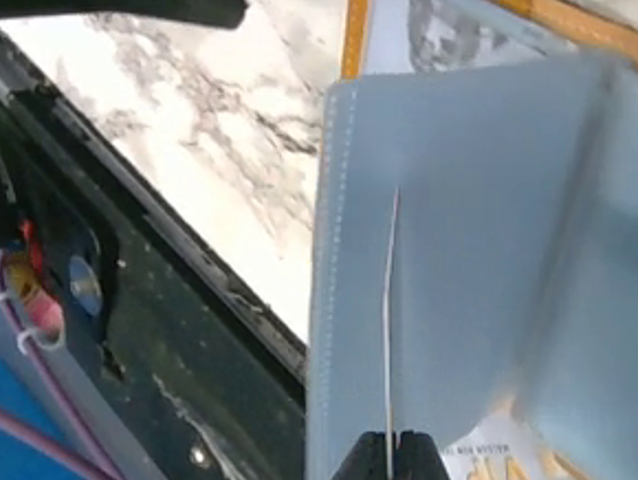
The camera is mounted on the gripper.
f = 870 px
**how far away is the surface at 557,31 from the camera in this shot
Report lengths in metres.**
~0.180 metres

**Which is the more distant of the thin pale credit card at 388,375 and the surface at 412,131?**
the thin pale credit card at 388,375

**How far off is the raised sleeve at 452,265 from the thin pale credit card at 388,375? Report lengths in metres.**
~0.025 metres

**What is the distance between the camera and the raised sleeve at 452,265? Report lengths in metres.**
~0.169 metres

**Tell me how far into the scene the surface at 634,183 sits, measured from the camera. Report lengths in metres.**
~0.169 metres

